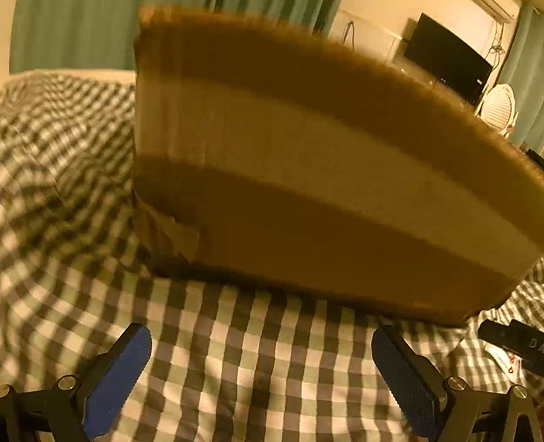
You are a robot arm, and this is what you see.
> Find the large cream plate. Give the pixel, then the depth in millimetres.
This image doesn't seem to have a large cream plate in it.
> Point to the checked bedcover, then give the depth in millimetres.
(227, 387), 115 millimetres
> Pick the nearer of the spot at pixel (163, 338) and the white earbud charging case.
There isn't a white earbud charging case in this view.
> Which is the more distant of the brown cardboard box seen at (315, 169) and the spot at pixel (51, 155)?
I'd go with the spot at pixel (51, 155).
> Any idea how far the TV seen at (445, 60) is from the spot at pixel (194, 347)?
About 2268 millimetres apart.
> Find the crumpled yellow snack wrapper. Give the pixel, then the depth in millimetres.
I'd need a view that shows the crumpled yellow snack wrapper, and this one doesn't.
